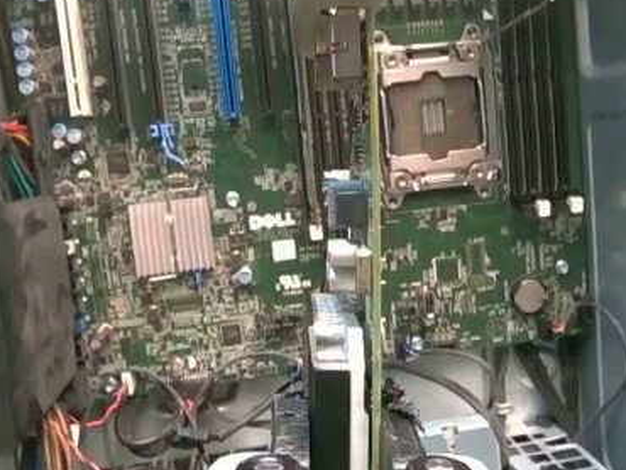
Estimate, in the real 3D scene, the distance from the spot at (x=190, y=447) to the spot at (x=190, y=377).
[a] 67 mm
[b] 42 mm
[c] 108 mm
b
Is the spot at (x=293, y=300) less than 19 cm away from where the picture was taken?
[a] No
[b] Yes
a
